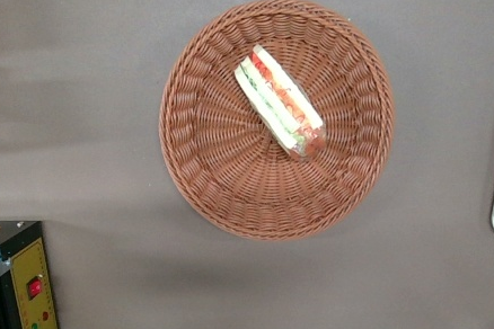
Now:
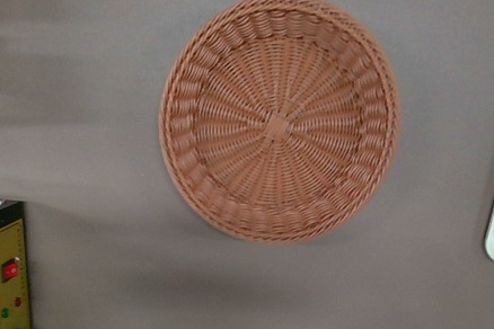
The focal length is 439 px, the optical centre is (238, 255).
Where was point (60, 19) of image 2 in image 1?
[57, 45]
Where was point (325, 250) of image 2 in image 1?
[333, 241]
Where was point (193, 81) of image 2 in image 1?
[188, 91]
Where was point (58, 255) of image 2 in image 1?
[78, 268]
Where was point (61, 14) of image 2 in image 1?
[57, 39]
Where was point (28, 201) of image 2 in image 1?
[45, 220]
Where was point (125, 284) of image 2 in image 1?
[144, 290]
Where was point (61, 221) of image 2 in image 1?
[77, 236]
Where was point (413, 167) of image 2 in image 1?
[412, 152]
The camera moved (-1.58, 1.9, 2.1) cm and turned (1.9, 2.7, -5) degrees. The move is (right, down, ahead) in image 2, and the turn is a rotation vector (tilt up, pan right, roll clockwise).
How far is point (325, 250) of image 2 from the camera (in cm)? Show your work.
Match in image 1: (333, 241)
Lens distortion: small
Corrected for the turn = (333, 241) rotated by (-1.9, -2.7, 5) degrees = (312, 263)
Shift in x = 312 - 325 = -13 px
Pixels from centre = 312 - 238 = 74 px
Depth = (focal length * move right - pixels from centre * move ahead) / shift = (439 * (-1.58) - 74 * 2.1) / (-13) = (-693.62 - 155.4) / (-13) = -849.02 / (-13) = 65.3 cm
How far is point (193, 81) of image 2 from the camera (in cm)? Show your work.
Match in image 1: (188, 91)
Lens distortion: small
Corrected for the turn = (188, 91) rotated by (-1.9, -2.7, 5) degrees = (181, 102)
Shift in y = 102 - 81 = 21 px
Pixels from centre = 102 - 255 = -153 px
Depth = (focal length * move down - pixels from centre * move ahead) / shift = (439 * 1.9 - (-153) * 2.1) / 21 = (834.1 - (-321.3)) / 21 = 1155.4 / 21 = 55.0 cm
